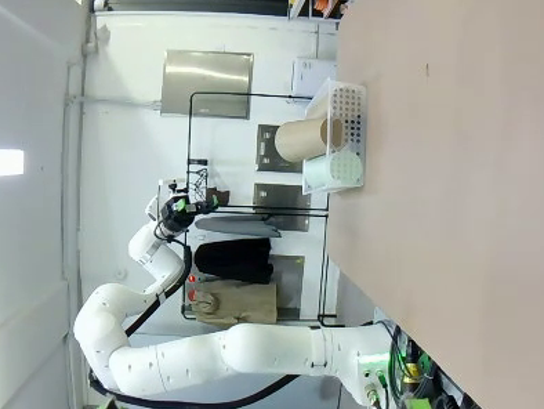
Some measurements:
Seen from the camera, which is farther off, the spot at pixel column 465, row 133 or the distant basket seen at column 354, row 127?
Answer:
Farther: the distant basket seen at column 354, row 127
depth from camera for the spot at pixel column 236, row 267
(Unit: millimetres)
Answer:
That's 4169 millimetres.
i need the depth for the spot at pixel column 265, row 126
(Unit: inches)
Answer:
About 163.9 inches from the camera.
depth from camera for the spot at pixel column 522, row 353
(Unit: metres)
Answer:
It's roughly 0.378 metres from the lens.
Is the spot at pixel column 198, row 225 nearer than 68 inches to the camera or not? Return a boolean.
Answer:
False
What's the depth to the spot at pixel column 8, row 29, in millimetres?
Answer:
I'd say 2573 millimetres.
